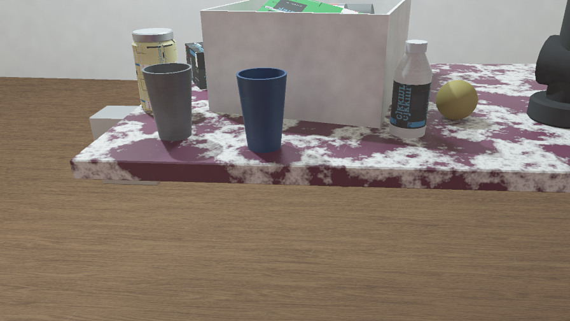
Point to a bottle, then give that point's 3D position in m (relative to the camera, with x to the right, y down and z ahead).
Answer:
(411, 92), at (0.178, -0.096, 0.620)

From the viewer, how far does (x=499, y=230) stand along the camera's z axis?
186.5 centimetres

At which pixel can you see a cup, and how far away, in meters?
(263, 106), 0.574 meters

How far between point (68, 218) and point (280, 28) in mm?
1719

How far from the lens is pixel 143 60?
73.4 centimetres

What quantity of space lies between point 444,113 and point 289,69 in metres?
0.258

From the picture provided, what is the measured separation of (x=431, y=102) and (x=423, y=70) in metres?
0.213

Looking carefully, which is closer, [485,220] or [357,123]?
[357,123]

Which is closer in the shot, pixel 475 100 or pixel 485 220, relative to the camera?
pixel 475 100

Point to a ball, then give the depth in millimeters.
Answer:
[457,99], 681 millimeters

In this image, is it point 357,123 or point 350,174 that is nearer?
point 350,174

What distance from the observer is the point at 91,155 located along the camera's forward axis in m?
0.609

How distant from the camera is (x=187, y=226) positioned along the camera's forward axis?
193.2cm

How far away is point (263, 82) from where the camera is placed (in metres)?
0.557

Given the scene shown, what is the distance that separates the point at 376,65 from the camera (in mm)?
652

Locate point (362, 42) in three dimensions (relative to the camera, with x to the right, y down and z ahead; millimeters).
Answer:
(114, -172, 646)

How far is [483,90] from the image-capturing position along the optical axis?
34.31 inches

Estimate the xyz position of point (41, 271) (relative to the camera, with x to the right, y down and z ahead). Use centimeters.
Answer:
(-92.6, 41.9, 166.8)

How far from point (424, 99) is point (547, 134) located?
202 mm

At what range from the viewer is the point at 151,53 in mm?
727
